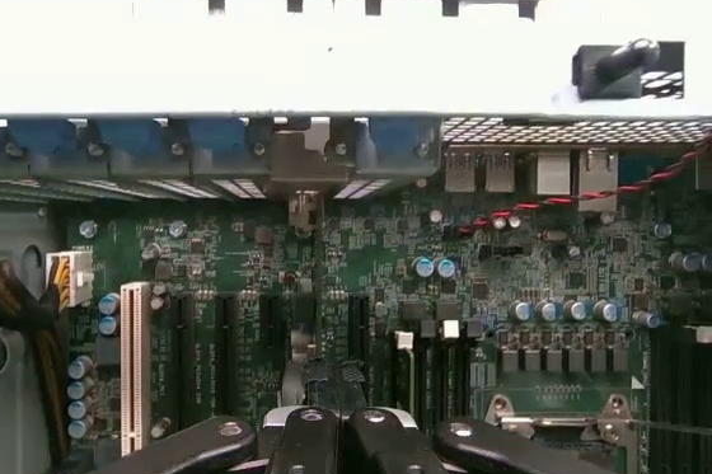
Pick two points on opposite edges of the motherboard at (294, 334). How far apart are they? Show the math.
True size: about 28.1 cm
Opposite edges: (70, 334), (685, 334)
Size in pixels = 685 - 70 = 615 px
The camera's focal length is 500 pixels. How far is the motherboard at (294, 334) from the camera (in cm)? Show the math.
Distance from the camera = focal length * true size / size in pixels = 500 * 28.1 / 615 = 22.8 cm
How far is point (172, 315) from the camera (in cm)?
22.6
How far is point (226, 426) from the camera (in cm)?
10.3
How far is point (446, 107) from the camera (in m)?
0.08
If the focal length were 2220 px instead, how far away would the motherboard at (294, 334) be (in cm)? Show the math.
Distance from the camera = focal length * true size / size in pixels = 2220 * 28.1 / 615 = 101.4 cm
